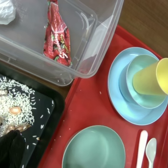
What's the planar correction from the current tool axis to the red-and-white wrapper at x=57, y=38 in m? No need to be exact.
0.08 to the left, then 0.02 up

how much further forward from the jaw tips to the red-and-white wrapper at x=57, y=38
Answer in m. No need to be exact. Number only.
0.24

